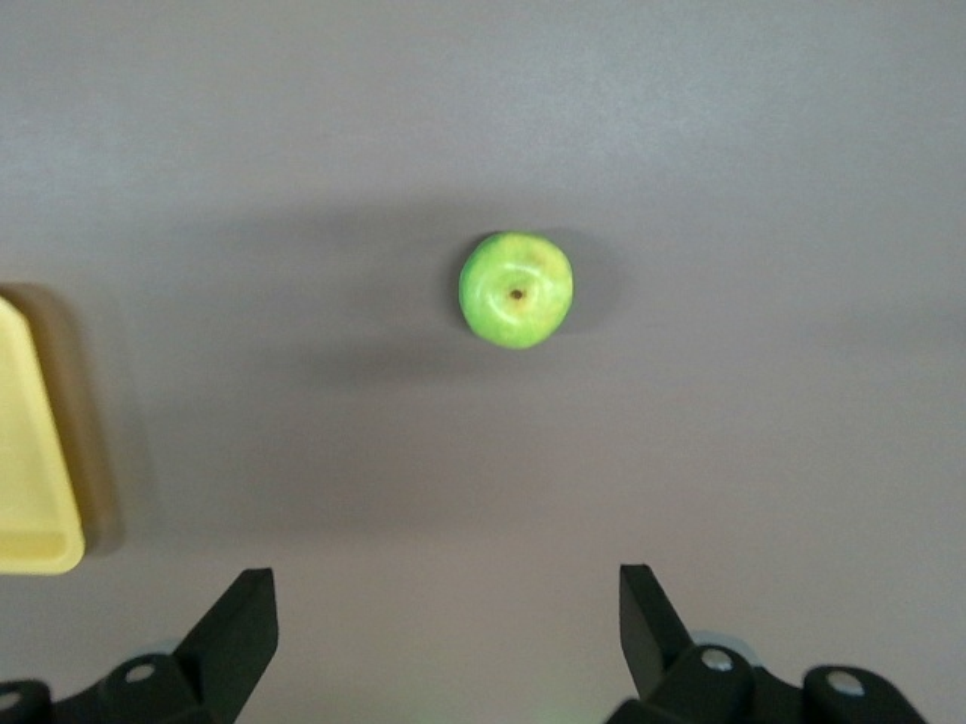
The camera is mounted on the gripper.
Estimate depth: the apple at (516, 287). Round it. Say it as you would aloud.
Thirty-nine centimetres
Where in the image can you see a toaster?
No toaster in view
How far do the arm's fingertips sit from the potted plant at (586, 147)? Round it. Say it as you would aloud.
Not in the image
